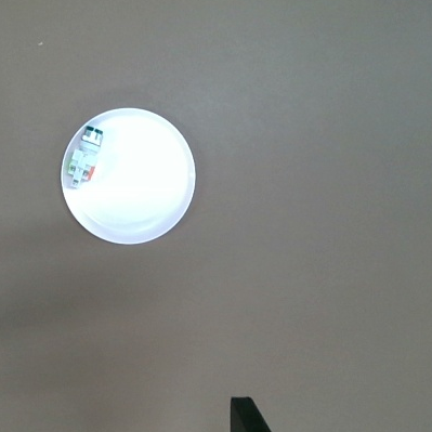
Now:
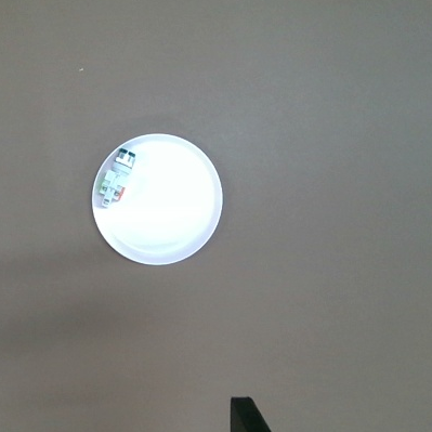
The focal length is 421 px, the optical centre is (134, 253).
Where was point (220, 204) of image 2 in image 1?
[193, 177]
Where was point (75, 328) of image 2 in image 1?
[54, 312]
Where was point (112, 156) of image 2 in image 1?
[78, 134]
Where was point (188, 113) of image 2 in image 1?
[156, 84]
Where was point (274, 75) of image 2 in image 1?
[243, 38]
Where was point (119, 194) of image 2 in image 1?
[89, 174]
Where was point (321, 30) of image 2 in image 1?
out of view
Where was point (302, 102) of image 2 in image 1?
[273, 66]
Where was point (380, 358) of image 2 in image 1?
[361, 324]
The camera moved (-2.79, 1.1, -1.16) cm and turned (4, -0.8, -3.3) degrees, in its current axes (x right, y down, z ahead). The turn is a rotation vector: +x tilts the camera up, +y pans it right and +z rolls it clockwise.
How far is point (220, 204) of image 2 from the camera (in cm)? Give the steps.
In image 1: (193, 177)
Lens distortion: small
With the camera's turn undone = (193, 177) rotated by (-4, 0.8, 3.3) degrees = (202, 211)
Parallax in x = 202 - 220 = -18 px
Pixels from centre = 202 - 134 = 68 px
Depth = (focal length * move right - pixels from centre * move ahead) / parallax = (421 * (-2.79) - 68 * (-1.16)) / (-18) = (-1174.59 - (-78.88)) / (-18) = -1095.71 / (-18) = 60.9 cm
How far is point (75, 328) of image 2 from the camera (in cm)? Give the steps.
In image 1: (54, 312)
Lens distortion: small
With the camera's turn undone = (54, 312) rotated by (-4, 0.8, 3.3) degrees = (55, 337)
Parallax in x = 55 - 75 = -20 px
Pixels from centre = 55 - 134 = -79 px
Depth = (focal length * move right - pixels from centre * move ahead) / parallax = (421 * (-2.79) - (-79) * (-1.16)) / (-20) = (-1174.59 - 91.64) / (-20) = -1266.23 / (-20) = 63.3 cm
